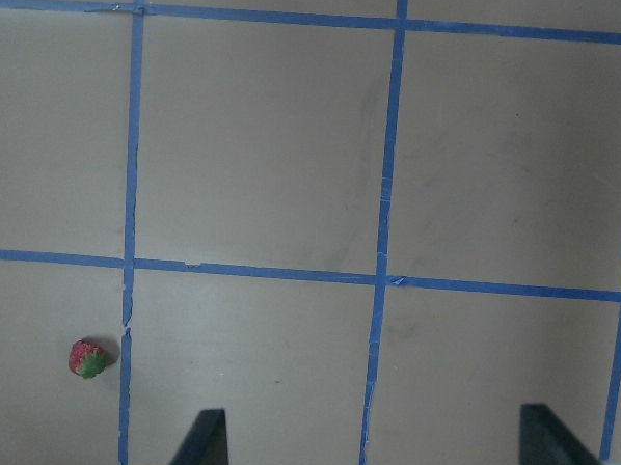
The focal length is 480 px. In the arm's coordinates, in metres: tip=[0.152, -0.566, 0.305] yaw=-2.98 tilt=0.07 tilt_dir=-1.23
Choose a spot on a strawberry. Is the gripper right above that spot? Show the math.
Strawberry: pixel (88, 359)
Spot straight below the gripper: (354, 293)
Gap right in the image ≈ -0.252 m
Gap up in the image ≈ -0.054 m
Image right, in the arm's axes = (cos(yaw), sin(yaw)) = (cos(-2.98), sin(-2.98)) = (-0.987, -0.161)
Image up, in the arm's axes = (-sin(yaw), cos(yaw)) = (0.161, -0.987)
Move = gap right × image right + gap up × image up = -0.252 × (-0.987, -0.161) + (-0.054) × (0.161, -0.987) = (0.240, 0.094) m
Target = tip + move = (0.152, -0.566) + (0.240, 0.094) = (0.392, -0.472) m
Distance to move = √(0.240² + 0.094²) = 0.258 m
Lined up (within 0.02 m)? 0.258 ≥ 0.02, so no
